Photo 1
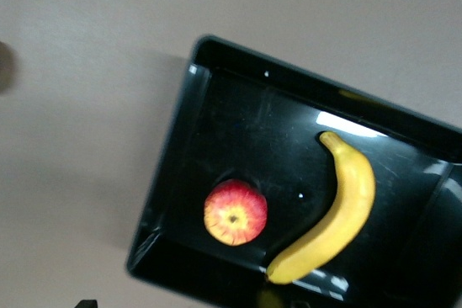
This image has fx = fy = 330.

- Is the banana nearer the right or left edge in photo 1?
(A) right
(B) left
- A
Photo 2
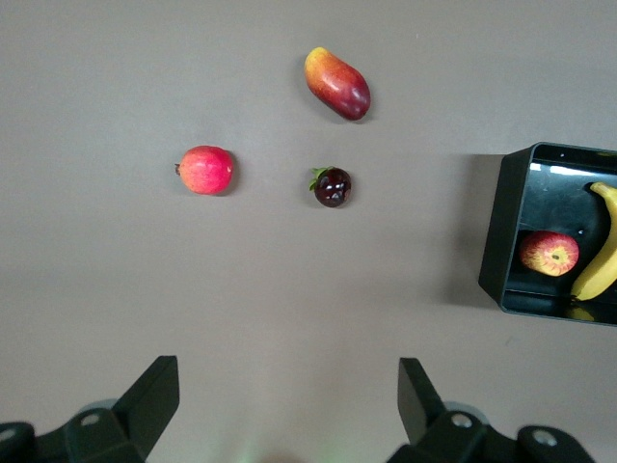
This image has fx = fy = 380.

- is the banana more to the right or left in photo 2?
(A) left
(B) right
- B
